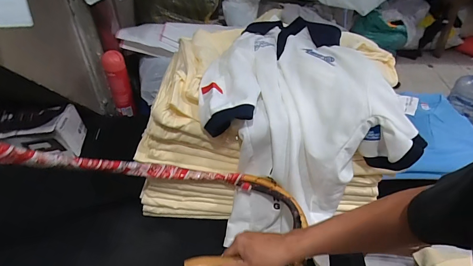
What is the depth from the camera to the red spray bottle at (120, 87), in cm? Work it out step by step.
Edges: (109, 49), (130, 116)
True span parallel to the image plane ≈ 22.7 cm
Apparent span = √((130 - 109)² + (116 - 49)²) = 70 px
Focal length ≈ 310 px
Distance = focal length · true span / apparent span = 310 · 22.7 / 70 = 100.5 cm
